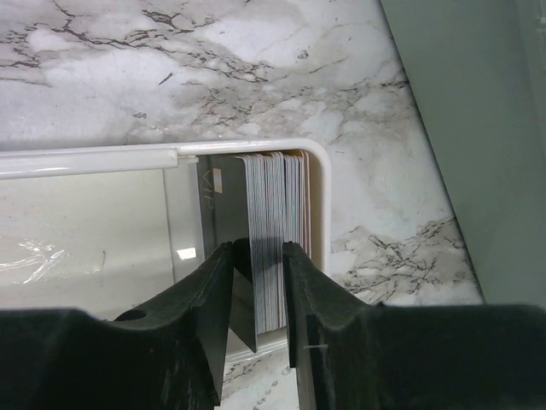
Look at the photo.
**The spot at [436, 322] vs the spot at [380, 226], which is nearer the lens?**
spot at [436, 322]

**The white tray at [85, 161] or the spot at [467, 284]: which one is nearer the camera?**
white tray at [85, 161]

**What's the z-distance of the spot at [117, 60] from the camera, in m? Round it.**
0.16

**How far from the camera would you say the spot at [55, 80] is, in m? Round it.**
0.16

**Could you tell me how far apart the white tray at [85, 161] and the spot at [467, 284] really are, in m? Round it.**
0.32

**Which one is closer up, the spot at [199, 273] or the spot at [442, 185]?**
spot at [199, 273]

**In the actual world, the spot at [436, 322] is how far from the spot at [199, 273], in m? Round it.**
0.08

